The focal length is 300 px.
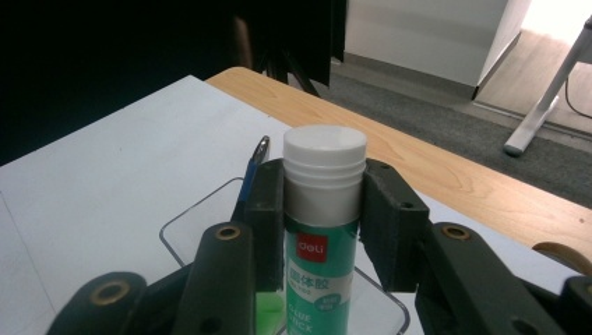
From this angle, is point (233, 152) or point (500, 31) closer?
point (233, 152)

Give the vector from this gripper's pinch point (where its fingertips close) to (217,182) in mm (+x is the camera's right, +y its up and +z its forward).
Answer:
(-96, -10, 225)

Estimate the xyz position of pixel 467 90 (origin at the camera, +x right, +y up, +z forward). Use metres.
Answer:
(0.827, 0.371, 1.455)

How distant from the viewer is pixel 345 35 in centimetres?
173.3

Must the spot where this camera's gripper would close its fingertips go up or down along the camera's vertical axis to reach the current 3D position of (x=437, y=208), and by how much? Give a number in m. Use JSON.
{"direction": "down", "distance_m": 0.033}

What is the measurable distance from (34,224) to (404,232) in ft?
1.269

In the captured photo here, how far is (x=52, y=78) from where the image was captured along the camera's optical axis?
2.381 ft

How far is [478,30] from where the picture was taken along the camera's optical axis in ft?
4.218

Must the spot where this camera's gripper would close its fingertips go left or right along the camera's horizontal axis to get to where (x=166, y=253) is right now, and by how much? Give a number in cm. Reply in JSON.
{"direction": "left", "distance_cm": 12.7}

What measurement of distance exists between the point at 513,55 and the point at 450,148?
969 mm

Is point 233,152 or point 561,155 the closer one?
point 233,152

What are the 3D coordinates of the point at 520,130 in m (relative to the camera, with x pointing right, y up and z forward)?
(0.923, 0.150, 1.238)

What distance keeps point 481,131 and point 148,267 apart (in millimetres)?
1442

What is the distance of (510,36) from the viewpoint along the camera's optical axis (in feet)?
5.216

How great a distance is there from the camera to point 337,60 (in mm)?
1843

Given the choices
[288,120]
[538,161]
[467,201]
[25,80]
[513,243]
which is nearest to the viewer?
[513,243]

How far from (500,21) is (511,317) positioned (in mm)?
1544

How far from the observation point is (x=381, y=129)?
414 millimetres

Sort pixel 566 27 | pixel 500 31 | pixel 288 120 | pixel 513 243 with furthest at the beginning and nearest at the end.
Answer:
pixel 566 27 → pixel 500 31 → pixel 288 120 → pixel 513 243

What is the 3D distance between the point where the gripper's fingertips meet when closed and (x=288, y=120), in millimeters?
338

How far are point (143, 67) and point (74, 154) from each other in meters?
0.606

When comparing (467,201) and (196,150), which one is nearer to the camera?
(467,201)

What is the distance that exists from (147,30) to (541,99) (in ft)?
5.105

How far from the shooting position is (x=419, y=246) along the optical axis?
2.77 inches

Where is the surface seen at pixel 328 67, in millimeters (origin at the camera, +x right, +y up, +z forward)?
(142, 423, 1292)

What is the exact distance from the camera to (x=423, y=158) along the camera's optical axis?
36.9 centimetres

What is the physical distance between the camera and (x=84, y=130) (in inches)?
16.80
